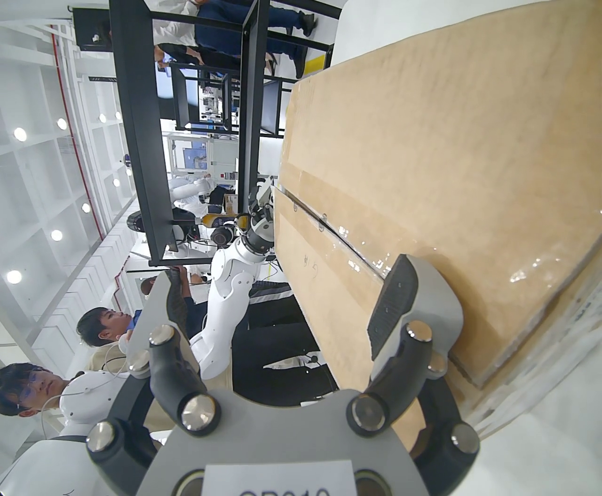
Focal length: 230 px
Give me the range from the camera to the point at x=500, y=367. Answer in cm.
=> 7.4 cm.
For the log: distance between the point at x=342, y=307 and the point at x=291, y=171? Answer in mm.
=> 167 mm.
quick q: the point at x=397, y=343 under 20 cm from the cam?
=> Yes.
